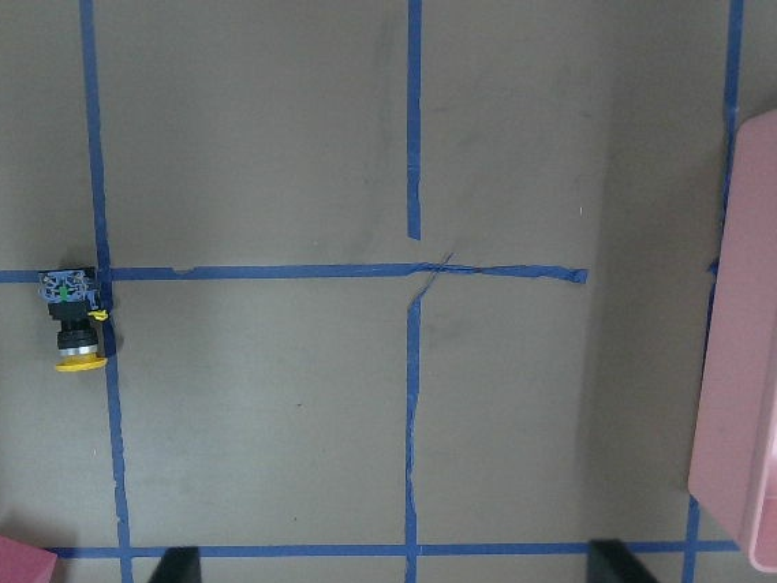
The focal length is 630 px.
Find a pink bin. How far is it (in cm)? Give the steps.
Position in the image: (732, 478)
Edges: (733, 161), (733, 538)
Span in the image = 538 − 161 = 377 px
Real span ≈ 27.4 cm
Depth = focal length × real span ÷ span in the image = 630 × 27.4 ÷ 377 = 45.8 cm
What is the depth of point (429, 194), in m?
0.48
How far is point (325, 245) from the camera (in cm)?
48.7
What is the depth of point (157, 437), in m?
0.52
